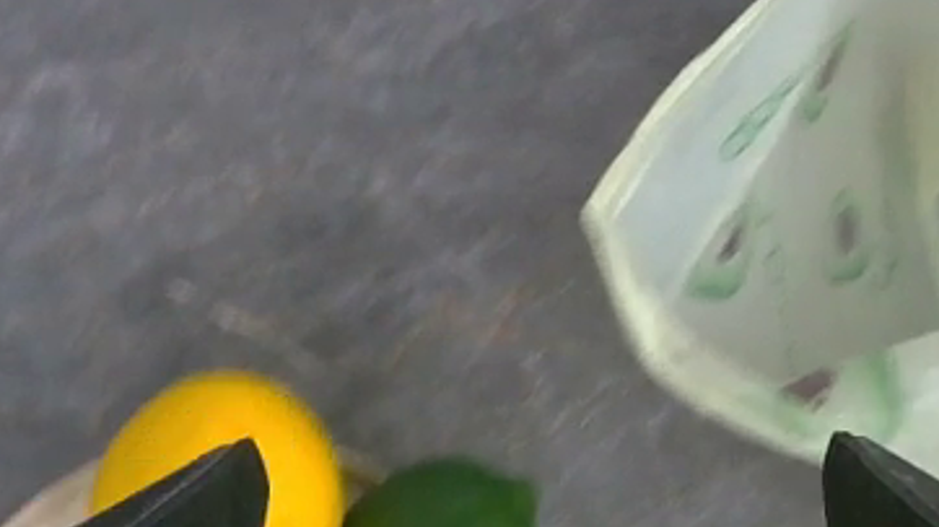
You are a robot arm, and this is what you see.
Which side of the image is free of the yellow fruit at column 213, row 411, right or left?
1. left 2. right

2

If every pixel's x were replaced by width minus x, which side would the yellow fruit at column 213, row 411 land on, left or right?
1. right 2. left

1

